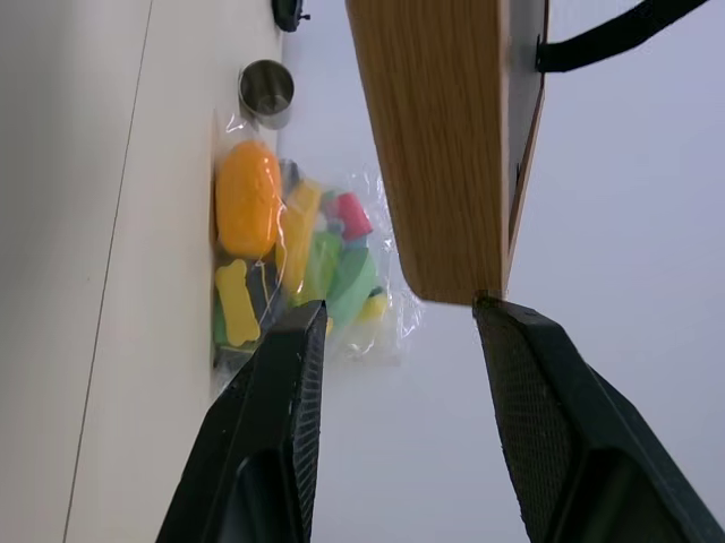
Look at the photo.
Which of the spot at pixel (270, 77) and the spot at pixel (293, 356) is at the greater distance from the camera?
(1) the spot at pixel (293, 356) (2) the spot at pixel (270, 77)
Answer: 2
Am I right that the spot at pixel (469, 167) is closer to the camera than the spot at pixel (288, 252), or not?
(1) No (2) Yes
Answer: 2
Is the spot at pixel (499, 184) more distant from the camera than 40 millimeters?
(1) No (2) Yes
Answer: 2
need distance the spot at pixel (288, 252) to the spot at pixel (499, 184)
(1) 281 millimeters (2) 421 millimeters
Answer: 1
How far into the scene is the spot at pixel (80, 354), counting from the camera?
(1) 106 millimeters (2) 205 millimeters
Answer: 2
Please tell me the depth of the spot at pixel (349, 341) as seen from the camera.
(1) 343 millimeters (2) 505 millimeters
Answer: 2
